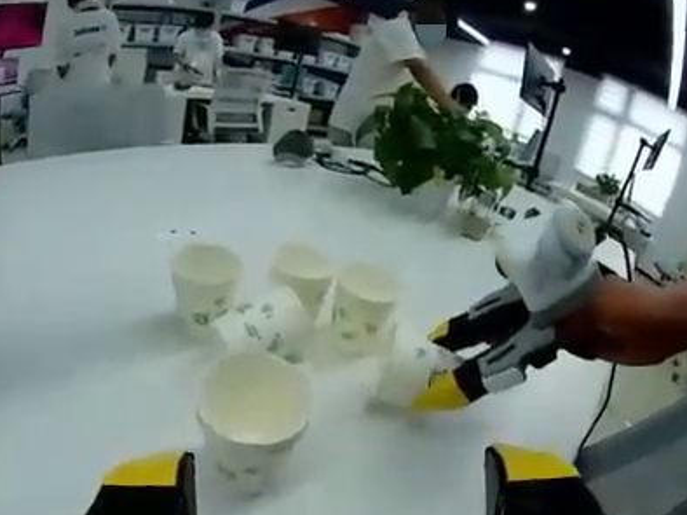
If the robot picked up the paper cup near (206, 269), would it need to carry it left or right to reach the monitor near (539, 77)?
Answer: right
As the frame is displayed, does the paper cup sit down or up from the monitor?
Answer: down
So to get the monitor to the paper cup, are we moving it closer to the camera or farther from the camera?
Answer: closer
